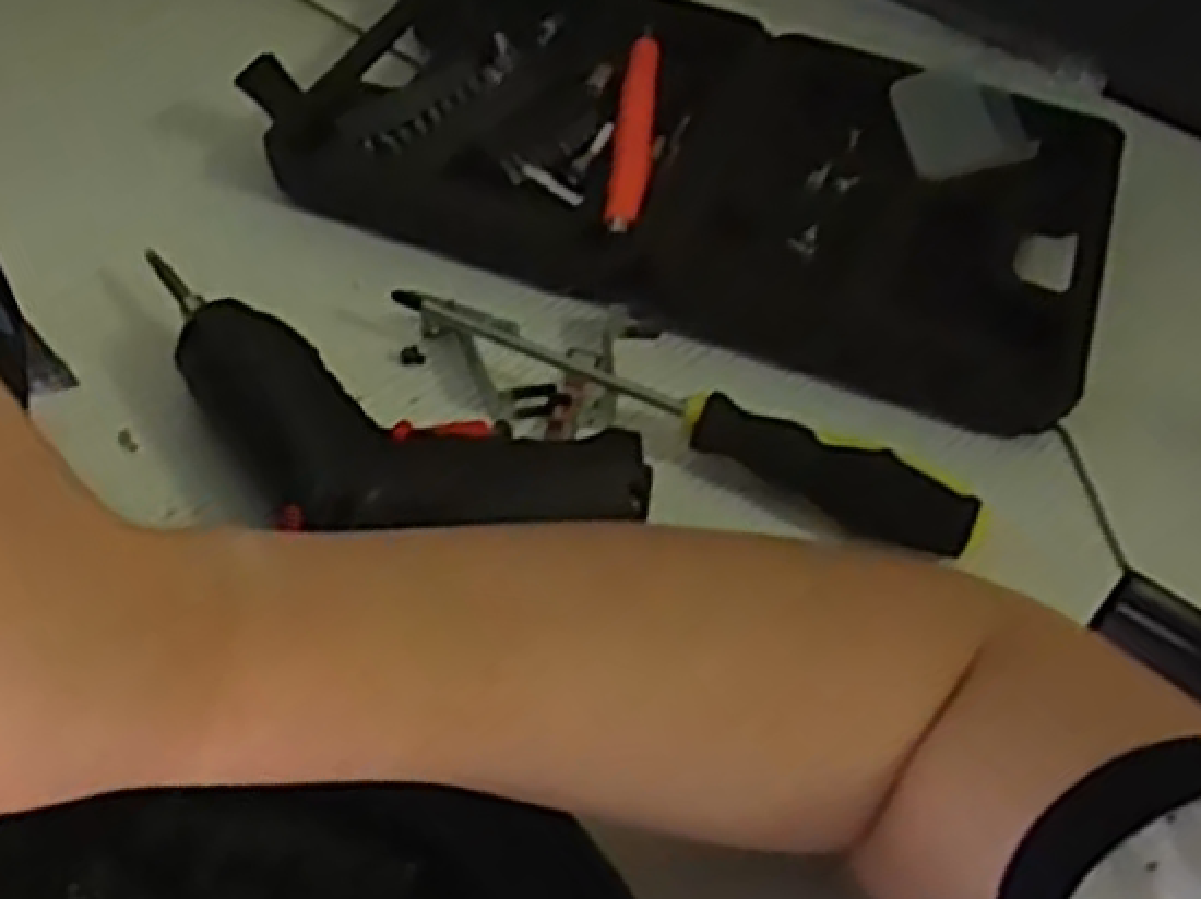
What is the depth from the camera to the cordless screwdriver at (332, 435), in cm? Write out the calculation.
Opposite edges: (177, 343), (645, 517)
Actual size parallel to the image plane ≈ 17.6 cm
Size in pixels = √((645 - 177)² + (517 - 343)²) = 499 px
Focal length ≈ 1360 px
Distance = focal length · actual size / size in pixels = 1360 · 17.6 / 499 = 48.0 cm
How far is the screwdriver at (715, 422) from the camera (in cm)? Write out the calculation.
Opposite edges: (397, 303), (981, 500)
Actual size parallel to the image plane ≈ 22.2 cm
Size in pixels = √((981 - 397)² + (500 - 303)²) = 616 px
Distance = focal length · actual size / size in pixels = 1360 · 22.2 / 616 = 49.0 cm
